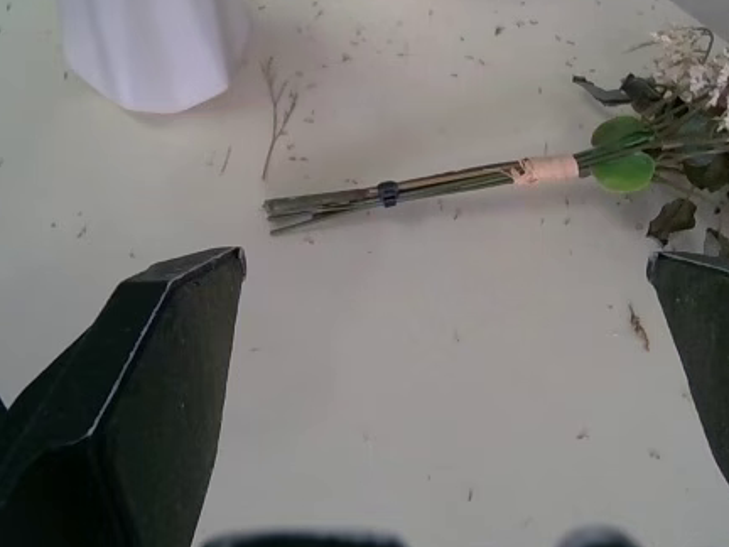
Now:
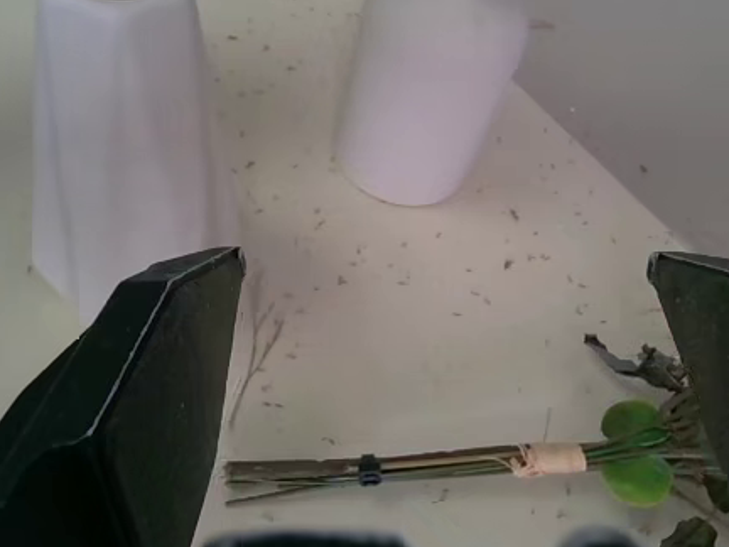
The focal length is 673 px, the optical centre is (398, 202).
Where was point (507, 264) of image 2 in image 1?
[497, 30]
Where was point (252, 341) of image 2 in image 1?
[272, 113]
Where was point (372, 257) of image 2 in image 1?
[371, 36]
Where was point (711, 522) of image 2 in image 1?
[690, 198]
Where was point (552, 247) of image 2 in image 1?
[539, 13]
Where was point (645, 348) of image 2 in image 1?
[628, 76]
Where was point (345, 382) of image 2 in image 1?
[359, 136]
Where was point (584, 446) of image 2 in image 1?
[576, 155]
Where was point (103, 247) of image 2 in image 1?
[126, 22]
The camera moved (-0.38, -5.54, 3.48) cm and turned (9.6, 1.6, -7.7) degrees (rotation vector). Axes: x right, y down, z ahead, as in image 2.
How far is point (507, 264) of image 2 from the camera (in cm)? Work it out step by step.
Match in image 1: (497, 30)
Lens distortion: small
With the camera's turn undone = (497, 30) rotated by (-9.6, -1.6, 7.7) degrees = (490, 159)
Disparity in y = 159 - 264 = -105 px
Pixels from centre = 159 - 202 = -43 px
Depth = (focal length · move down - pixels from centre · move ahead) / disparity = (673 · (-5.54) - (-43) · 3.48) / (-105) = (-3728.42 - (-149.64)) / (-105) = -3578.78 / (-105) = 34.1 cm
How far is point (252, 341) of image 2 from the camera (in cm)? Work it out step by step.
Match in image 1: (272, 113)
Lens distortion: small
With the camera's turn undone = (272, 113) rotated by (-9.6, -1.6, 7.7) degrees = (259, 209)
Disparity in y = 209 - 341 = -132 px
Pixels from centre = 209 - 202 = 7 px
Depth = (focal length · move down - pixels from centre · move ahead) / disparity = (673 · (-5.54) - 7 · 3.48) / (-132) = (-3728.42 - 24.36) / (-132) = -3752.78 / (-132) = 28.4 cm
